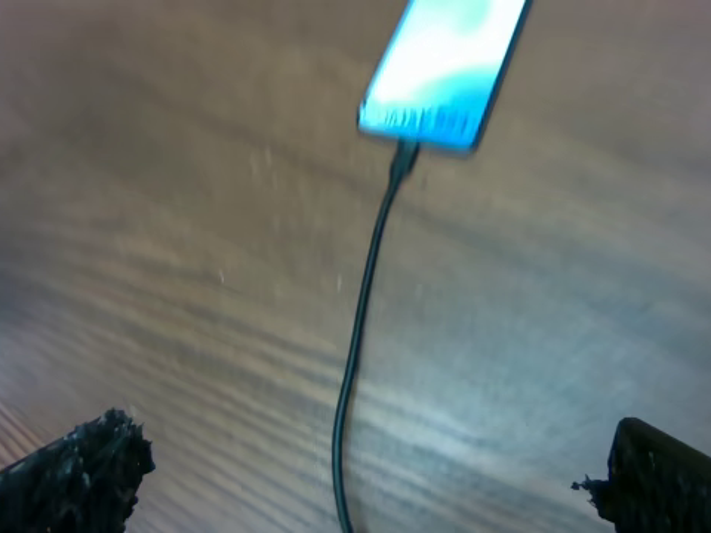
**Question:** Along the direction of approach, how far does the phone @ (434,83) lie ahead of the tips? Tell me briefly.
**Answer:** The approach-axis offset between the TCP and the phone @ (434,83) is 234 millimeters.

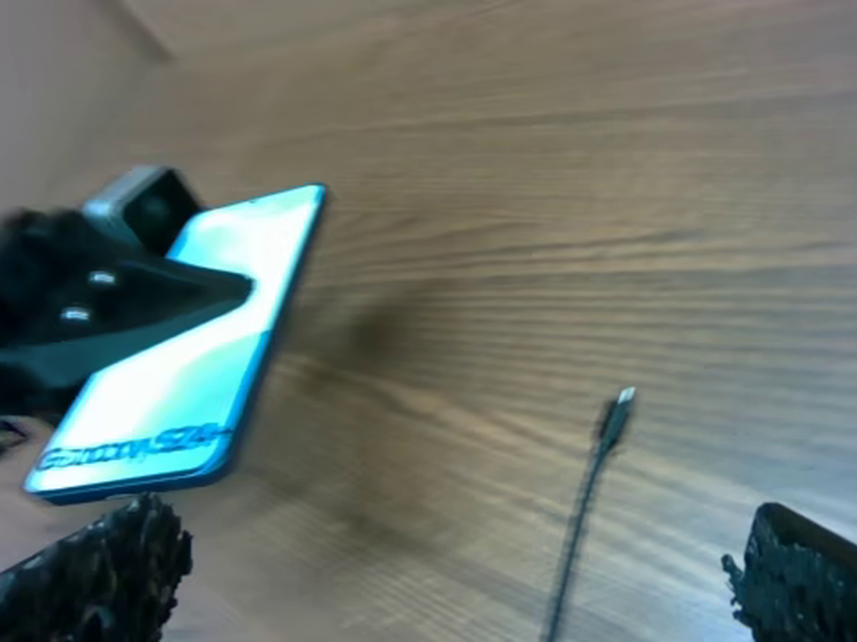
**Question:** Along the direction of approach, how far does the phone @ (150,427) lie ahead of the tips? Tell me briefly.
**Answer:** The approach-axis offset between the TCP and the phone @ (150,427) is 82 millimeters.

